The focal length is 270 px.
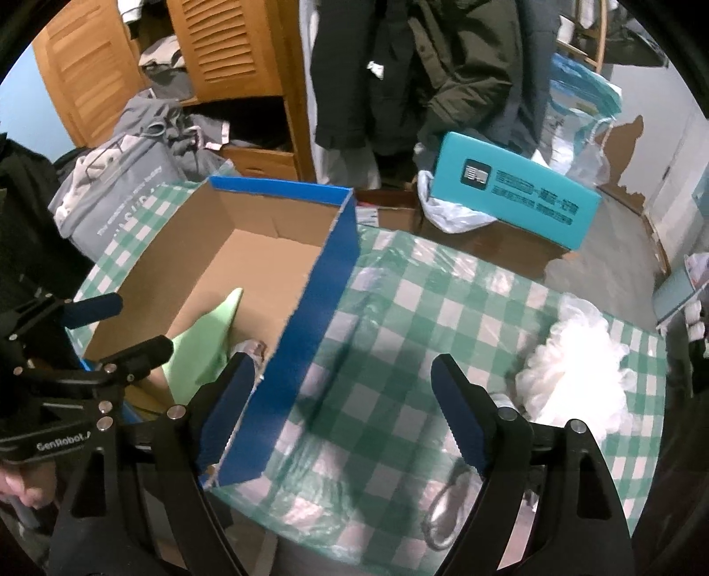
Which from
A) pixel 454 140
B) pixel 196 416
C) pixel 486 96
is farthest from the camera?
pixel 454 140

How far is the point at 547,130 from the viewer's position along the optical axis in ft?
1.13

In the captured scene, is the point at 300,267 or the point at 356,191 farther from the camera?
the point at 356,191

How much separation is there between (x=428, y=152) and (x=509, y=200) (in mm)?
219

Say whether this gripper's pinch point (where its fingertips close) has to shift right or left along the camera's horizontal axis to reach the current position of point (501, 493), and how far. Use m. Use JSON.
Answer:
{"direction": "right", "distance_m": 0.035}

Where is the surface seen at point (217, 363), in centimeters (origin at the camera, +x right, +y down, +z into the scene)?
(-15.0, 9.3, 29.4)

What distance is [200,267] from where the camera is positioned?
0.37m

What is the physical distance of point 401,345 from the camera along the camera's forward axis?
0.970 feet

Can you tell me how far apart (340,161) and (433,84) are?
0.36 meters

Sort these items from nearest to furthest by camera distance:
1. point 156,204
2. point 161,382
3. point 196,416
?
point 196,416 → point 161,382 → point 156,204

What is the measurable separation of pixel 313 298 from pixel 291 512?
21.9 centimetres

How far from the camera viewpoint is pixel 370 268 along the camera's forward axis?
344mm

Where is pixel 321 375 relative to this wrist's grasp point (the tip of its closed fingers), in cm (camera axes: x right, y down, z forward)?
(-2.4, 5.9, 15.2)

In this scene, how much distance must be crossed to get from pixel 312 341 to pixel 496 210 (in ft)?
1.36

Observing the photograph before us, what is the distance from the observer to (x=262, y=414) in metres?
0.20

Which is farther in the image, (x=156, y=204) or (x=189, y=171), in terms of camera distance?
(x=189, y=171)

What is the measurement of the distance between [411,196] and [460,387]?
28.56 inches

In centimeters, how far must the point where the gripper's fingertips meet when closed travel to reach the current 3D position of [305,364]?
15.4

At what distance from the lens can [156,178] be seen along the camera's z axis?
0.52 m

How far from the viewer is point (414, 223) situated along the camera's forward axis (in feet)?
2.33

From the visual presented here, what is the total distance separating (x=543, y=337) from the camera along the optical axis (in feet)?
0.94

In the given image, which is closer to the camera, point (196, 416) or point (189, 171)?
point (196, 416)

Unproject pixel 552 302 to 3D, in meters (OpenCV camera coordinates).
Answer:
(0.289, 0.023, 0.296)

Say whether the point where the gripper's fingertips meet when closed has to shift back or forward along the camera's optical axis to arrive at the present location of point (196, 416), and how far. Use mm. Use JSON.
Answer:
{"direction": "back", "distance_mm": 61}

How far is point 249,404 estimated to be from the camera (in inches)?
6.65

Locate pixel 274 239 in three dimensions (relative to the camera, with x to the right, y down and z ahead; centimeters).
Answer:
(-10.4, -7.1, 39.9)

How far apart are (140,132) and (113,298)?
0.59 m
